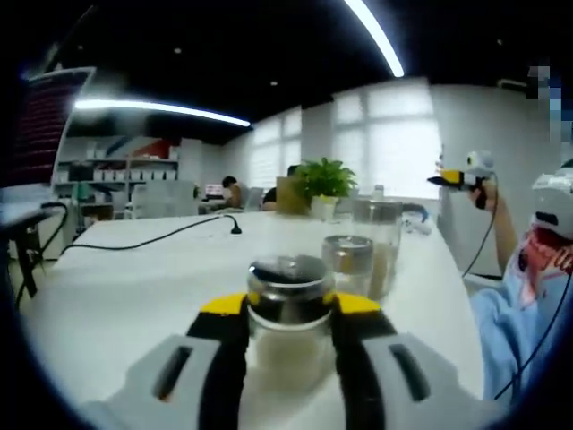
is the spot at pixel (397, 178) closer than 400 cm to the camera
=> Yep.
